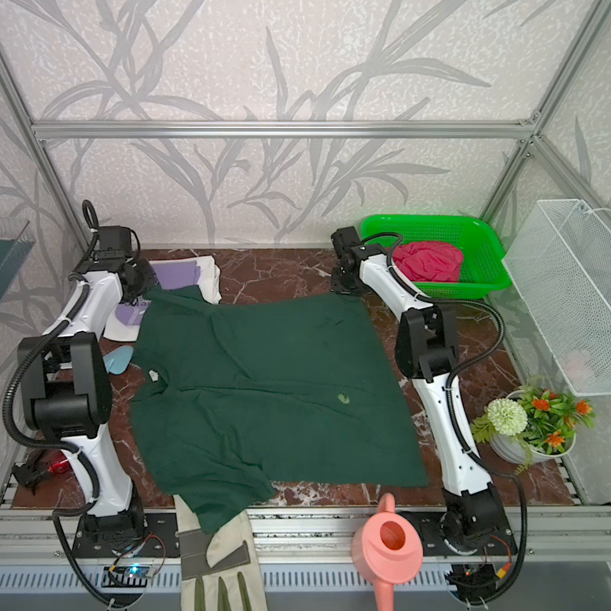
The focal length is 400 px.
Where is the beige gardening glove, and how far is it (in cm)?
(221, 570), 71.1 cm
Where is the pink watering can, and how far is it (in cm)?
(387, 549), 63.5 cm
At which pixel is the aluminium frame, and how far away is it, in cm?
(553, 536), 76.6 cm
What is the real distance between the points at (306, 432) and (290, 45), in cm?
83.2
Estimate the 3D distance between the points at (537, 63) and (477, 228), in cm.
43.4
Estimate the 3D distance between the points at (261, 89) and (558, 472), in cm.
103.5
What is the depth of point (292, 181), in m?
1.118
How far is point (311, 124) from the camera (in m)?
0.985
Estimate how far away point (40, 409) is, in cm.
50.7
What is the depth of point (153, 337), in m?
1.013
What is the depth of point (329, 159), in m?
1.067
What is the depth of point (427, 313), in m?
0.717
